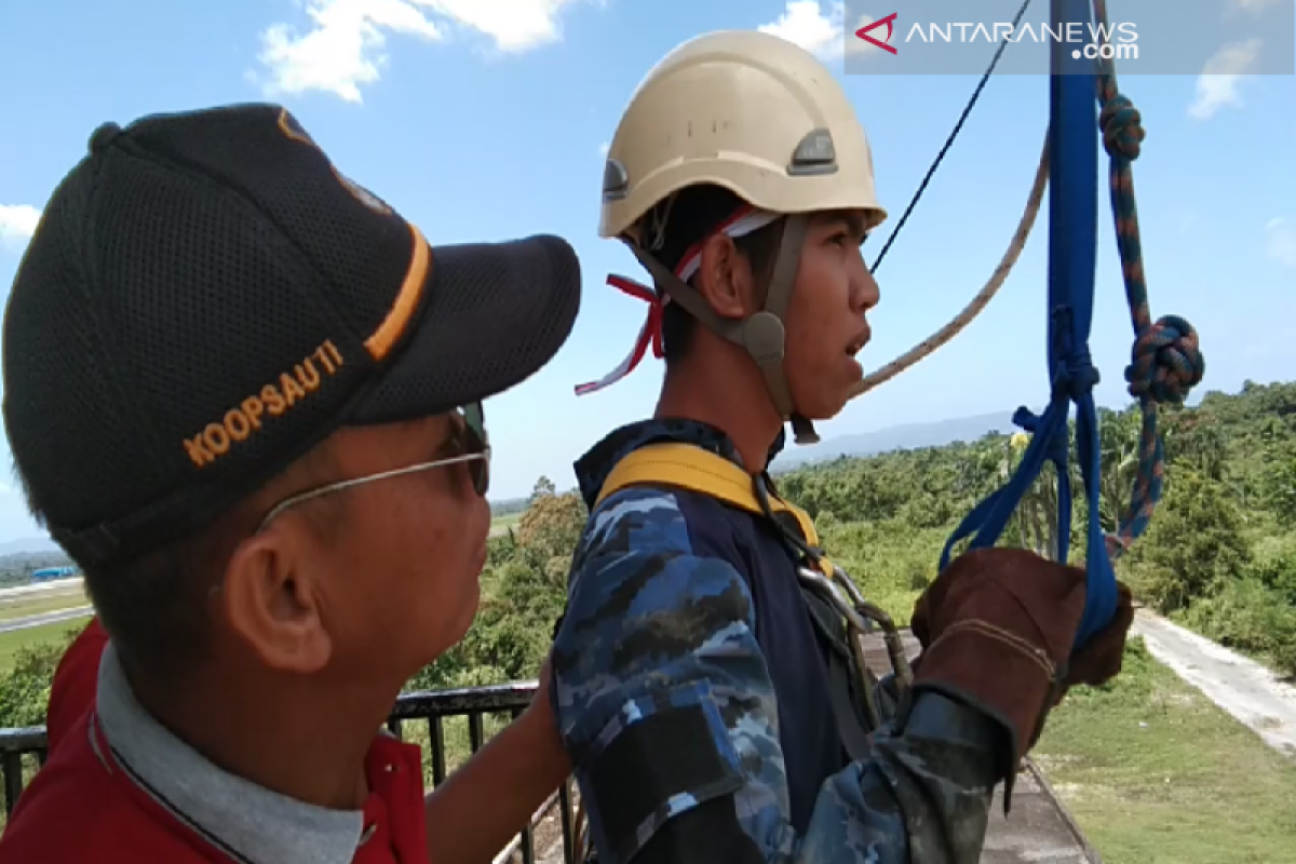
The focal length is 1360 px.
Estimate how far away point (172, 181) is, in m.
0.685
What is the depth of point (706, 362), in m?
0.996
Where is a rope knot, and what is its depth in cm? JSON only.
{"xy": [1165, 362], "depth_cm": 95.7}
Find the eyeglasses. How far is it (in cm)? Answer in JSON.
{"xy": [467, 456], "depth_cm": 78.8}
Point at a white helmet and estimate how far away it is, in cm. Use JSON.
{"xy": [750, 156], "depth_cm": 96.8}
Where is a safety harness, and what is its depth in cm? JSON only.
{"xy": [792, 537], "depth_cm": 95.2}
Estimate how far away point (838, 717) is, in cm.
90.9
